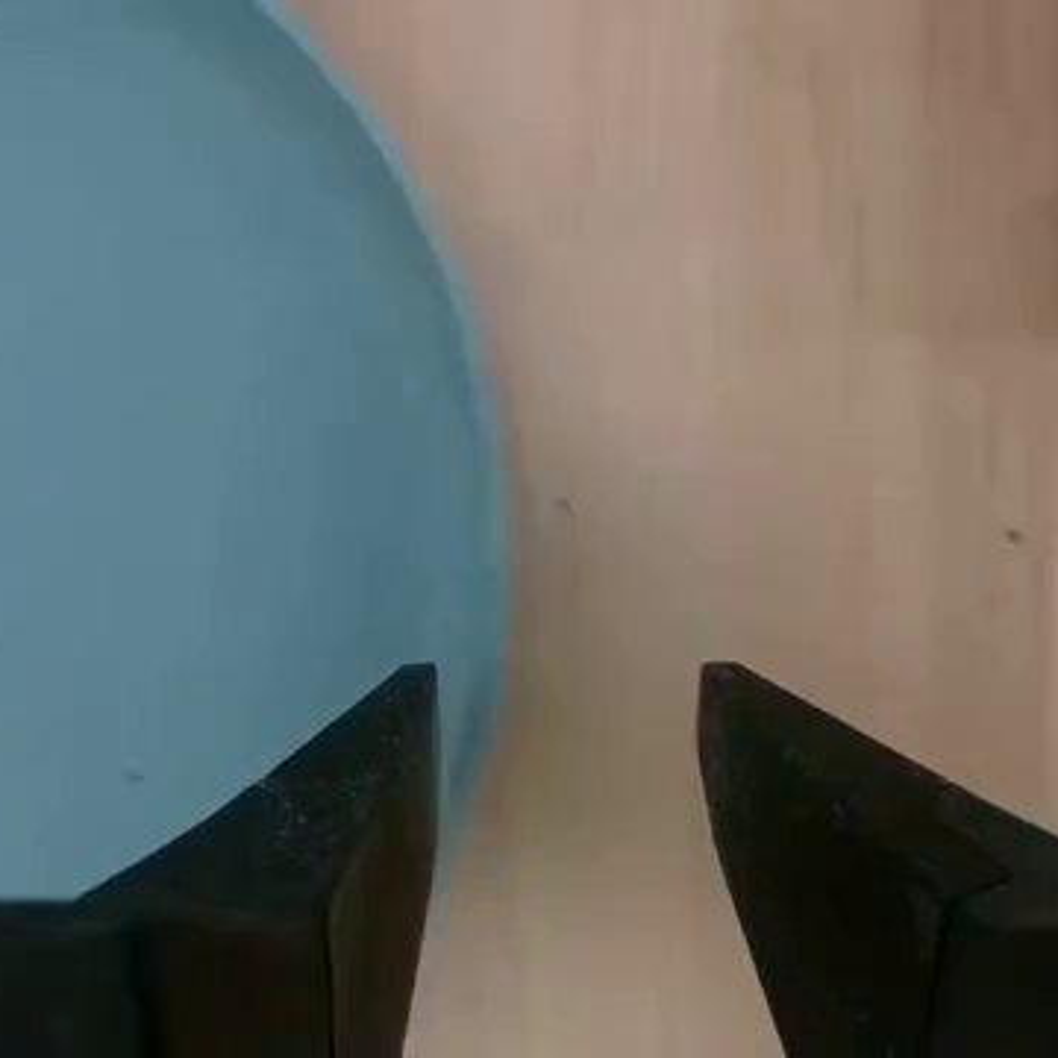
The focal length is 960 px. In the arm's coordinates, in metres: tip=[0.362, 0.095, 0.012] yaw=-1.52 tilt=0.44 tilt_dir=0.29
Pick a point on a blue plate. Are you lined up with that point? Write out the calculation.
Blue plate: at (30, 483)
Going straight down, the gripper lands at: (590, 679)
Offset right in the image ~ -0.081 m
Offset up in the image ~ 0.028 m
Image right, in the arm's axes = (cos(yaw), sin(yaw)) = (cos(-1.52), sin(-1.52)) = (0.051, -0.999)
Image up, in the arm's axes = (-sin(yaw), cos(yaw)) = (0.999, 0.051)
Move = offset right * image right + offset up * image up = -0.081 * (0.051, -0.999) + 0.028 * (0.999, 0.051) = (0.024, 0.082) m
Goal = tip + move = (0.362, 0.095) + (0.024, 0.082) = (0.386, 0.177) m
Distance to move = sqrt(0.024**2 + 0.082**2) = 0.085 m
Lined up (within 0.02 m)? 0.085 >= 0.02, so no
